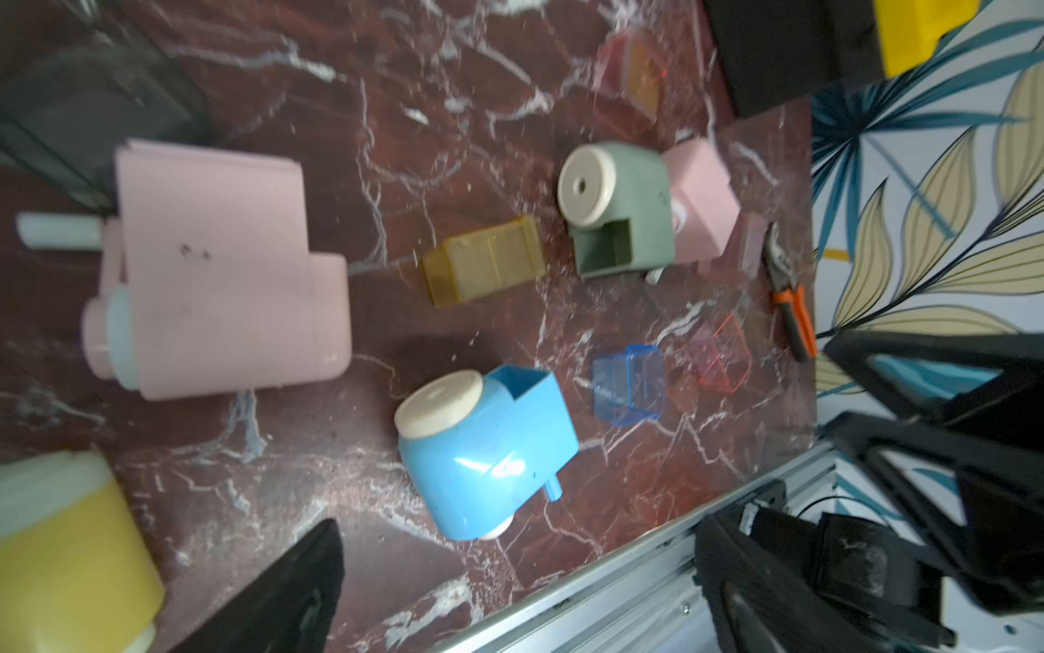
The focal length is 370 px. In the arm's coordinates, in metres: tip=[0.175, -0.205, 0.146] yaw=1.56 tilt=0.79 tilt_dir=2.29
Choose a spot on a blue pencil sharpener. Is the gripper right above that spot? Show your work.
Blue pencil sharpener: at (487, 436)
Spot straight below the gripper: (392, 440)
Offset right in the image ≈ 0.036 m
Offset up in the image ≈ 0.002 m
Image right, in the arm's axes = (cos(yaw), sin(yaw)) = (cos(1.56), sin(1.56)) = (0.011, 1.000)
Image up, in the arm's axes = (-sin(yaw), cos(yaw)) = (-1.000, 0.011)
Move = offset right × image right + offset up × image up = 0.036 × (0.011, 1.000) + 0.002 × (-1.000, 0.011) = (-0.002, 0.036) m
New position = tip + move = (0.175, -0.205) + (-0.002, 0.036) = (0.173, -0.169) m
Length of the move = √((-0.002)² + 0.036²) = 0.036 m
Lined up (within 0.02 m)? 0.036 ≥ 0.02, so no
